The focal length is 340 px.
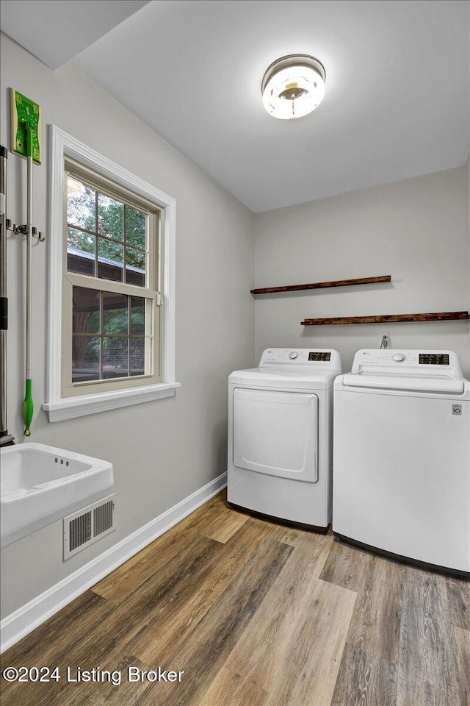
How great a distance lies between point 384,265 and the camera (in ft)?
8.64

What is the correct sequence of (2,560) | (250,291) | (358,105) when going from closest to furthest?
(2,560), (358,105), (250,291)

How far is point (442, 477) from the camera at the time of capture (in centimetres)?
173

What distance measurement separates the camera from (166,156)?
212 cm

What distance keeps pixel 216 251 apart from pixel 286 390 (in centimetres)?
122

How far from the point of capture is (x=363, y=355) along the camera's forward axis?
2.42 m

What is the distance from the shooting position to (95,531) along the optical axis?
167cm

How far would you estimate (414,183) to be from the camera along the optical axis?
8.30ft

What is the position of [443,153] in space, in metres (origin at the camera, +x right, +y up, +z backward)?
(1.37, 1.31, -2.22)

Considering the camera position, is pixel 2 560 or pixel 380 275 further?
pixel 380 275

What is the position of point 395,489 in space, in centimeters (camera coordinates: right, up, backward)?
(87, -74, -183)

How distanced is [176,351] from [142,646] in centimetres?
146

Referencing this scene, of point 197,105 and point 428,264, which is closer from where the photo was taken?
point 197,105

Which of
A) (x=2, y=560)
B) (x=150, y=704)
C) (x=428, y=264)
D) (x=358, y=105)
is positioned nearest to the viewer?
(x=150, y=704)

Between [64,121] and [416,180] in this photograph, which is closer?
[64,121]

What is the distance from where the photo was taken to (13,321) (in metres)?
1.36

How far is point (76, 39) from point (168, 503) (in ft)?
7.66

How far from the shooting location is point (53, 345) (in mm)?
1479

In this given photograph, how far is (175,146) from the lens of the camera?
2172 millimetres

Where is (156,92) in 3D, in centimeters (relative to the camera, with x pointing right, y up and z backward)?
(-40, 133, -172)

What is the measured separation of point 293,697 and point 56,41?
2.56 metres

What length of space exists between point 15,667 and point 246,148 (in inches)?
110

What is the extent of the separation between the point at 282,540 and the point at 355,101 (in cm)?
248
